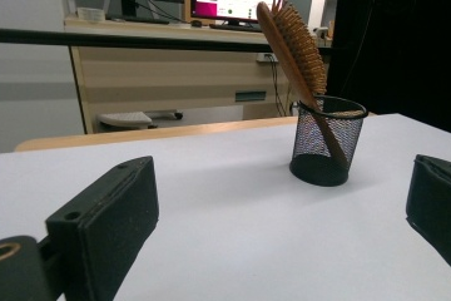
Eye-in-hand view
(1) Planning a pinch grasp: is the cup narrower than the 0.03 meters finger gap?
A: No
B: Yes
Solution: A
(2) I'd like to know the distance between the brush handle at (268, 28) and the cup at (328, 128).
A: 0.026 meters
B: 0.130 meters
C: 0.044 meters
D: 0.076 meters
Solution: B
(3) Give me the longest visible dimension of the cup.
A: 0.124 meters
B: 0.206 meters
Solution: A
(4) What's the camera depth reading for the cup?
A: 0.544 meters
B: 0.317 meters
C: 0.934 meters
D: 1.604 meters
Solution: B
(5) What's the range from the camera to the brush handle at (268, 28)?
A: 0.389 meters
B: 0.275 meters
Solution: B
